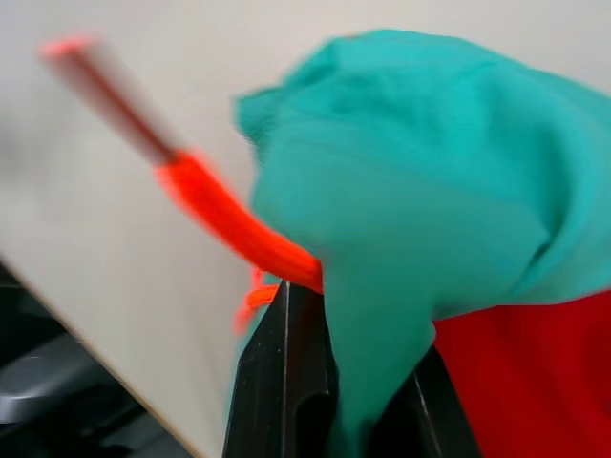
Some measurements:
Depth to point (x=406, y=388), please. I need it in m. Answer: around 0.062 meters
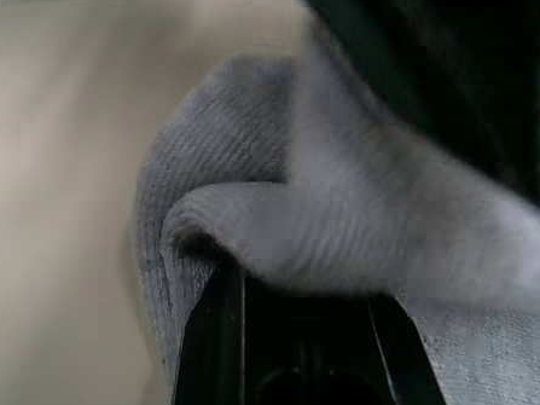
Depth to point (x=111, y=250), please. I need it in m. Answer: around 0.104 meters
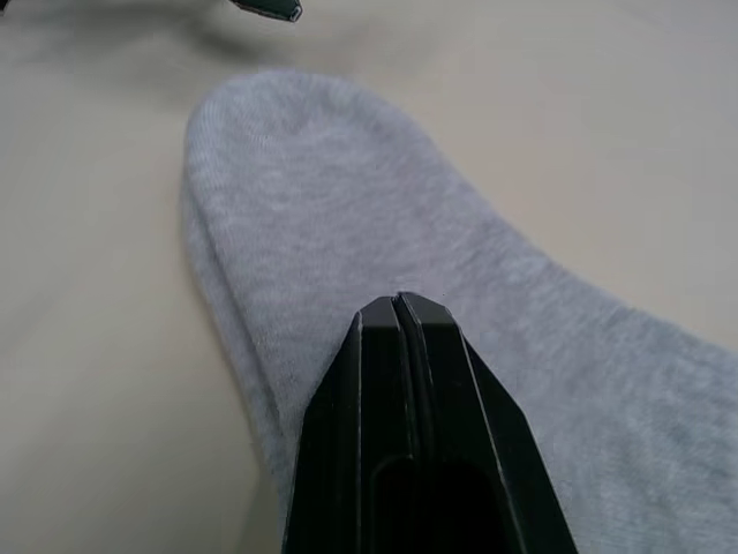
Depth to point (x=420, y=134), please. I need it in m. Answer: around 0.141 meters
